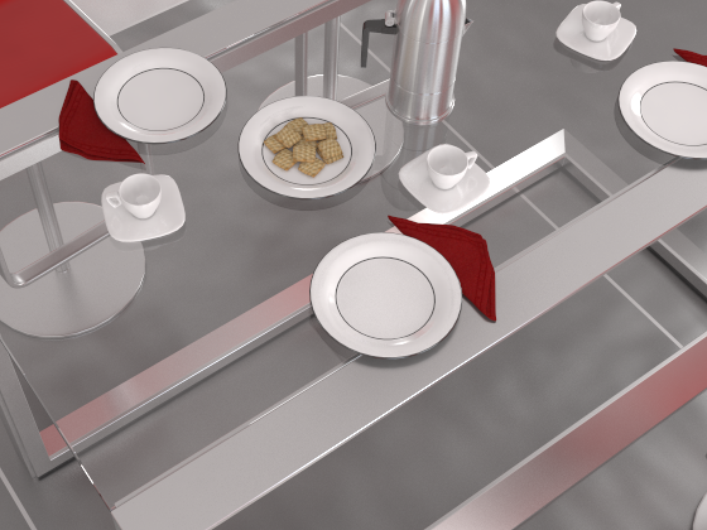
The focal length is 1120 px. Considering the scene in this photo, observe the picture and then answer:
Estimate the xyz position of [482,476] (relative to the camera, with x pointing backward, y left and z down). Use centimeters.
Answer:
(-254, -29, 47)

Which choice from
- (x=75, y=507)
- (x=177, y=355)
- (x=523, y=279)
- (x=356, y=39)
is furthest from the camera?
(x=75, y=507)

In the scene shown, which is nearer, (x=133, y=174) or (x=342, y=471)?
(x=133, y=174)

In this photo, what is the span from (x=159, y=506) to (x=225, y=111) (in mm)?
682

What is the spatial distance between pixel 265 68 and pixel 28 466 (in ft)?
3.66

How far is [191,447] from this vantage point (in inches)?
57.2

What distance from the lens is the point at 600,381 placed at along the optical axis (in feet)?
8.85

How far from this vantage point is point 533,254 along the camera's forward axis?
1660 millimetres

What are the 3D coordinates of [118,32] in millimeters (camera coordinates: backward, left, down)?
(-3334, 710, -702)

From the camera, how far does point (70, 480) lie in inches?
97.9

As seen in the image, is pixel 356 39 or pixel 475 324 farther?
pixel 356 39

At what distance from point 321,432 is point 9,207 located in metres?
0.60

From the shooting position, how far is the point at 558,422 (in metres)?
2.63

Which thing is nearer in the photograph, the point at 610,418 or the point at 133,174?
the point at 133,174

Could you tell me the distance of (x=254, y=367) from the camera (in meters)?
1.53

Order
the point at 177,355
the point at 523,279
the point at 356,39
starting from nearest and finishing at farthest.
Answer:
the point at 177,355, the point at 523,279, the point at 356,39

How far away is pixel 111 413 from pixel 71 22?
1103mm

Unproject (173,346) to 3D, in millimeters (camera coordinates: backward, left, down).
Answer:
(-1540, 249, 113)

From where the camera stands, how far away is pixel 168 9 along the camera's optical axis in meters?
3.40

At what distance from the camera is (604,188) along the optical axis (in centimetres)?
174

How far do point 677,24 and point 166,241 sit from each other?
0.97 metres

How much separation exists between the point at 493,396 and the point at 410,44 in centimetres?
120

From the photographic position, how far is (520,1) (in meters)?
1.98
